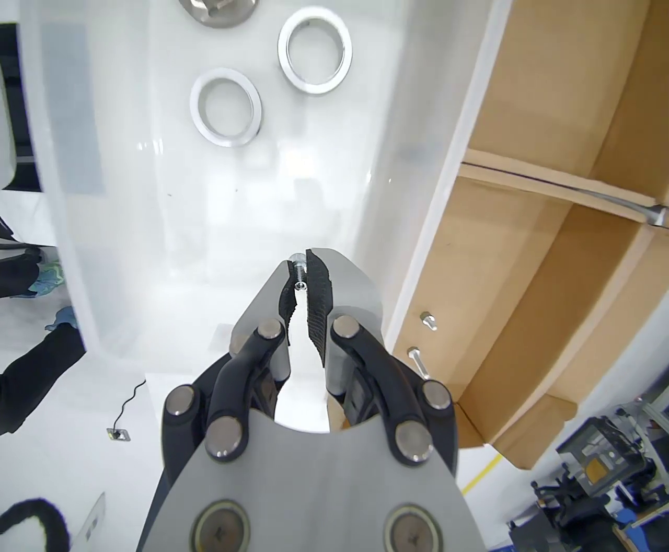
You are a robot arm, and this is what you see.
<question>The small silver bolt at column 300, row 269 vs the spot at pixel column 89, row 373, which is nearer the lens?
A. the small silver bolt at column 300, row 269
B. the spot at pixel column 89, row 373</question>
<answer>A. the small silver bolt at column 300, row 269</answer>
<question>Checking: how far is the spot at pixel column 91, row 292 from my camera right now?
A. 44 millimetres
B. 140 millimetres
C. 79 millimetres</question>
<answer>B. 140 millimetres</answer>
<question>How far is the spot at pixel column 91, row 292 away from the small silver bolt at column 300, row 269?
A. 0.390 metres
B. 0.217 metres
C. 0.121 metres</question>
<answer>C. 0.121 metres</answer>
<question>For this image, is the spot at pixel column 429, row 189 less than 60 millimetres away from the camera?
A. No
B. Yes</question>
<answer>A. No</answer>
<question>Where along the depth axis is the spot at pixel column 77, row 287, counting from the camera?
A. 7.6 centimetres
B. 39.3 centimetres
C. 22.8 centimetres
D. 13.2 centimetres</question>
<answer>D. 13.2 centimetres</answer>
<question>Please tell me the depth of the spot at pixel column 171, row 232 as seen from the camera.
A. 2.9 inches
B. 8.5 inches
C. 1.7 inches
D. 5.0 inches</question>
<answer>B. 8.5 inches</answer>
